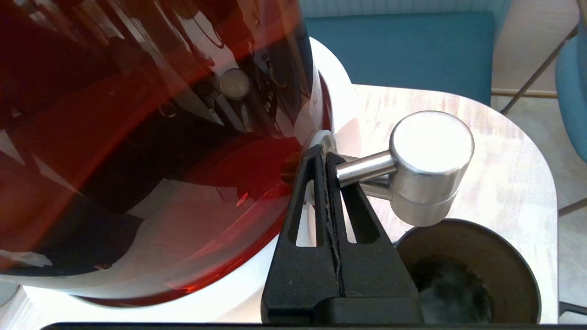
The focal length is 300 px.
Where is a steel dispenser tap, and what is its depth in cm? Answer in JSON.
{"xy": [429, 161], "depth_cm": 9.0}
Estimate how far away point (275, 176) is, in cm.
11.7
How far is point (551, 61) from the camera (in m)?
0.95
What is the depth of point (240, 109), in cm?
9.4
